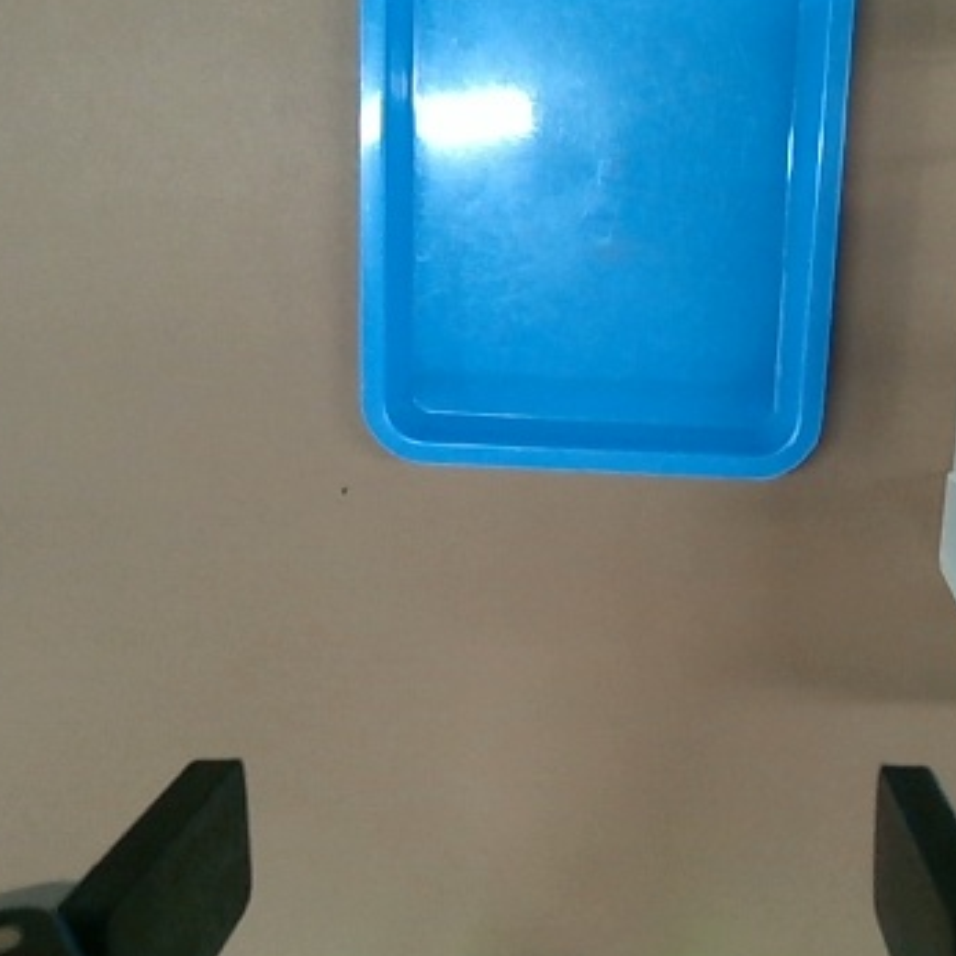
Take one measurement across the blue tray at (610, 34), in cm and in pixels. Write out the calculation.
Actual size ≈ 26.0 cm
Opposite edges: (363, 152), (839, 171)
Apparent size = √((839 − 363)² + (171 − 152)²) = 476 px
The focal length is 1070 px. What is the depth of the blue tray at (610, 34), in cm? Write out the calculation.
Distance = focal length × actual size ÷ apparent size = 1070 × 26.0 ÷ 476 = 58.4 cm
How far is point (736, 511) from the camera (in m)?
0.649
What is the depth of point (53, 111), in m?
0.606
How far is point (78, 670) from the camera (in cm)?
67.7
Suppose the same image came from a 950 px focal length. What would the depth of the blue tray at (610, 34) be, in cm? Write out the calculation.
Distance = focal length × actual size ÷ apparent size = 950 × 26.0 ÷ 476 = 51.9 cm
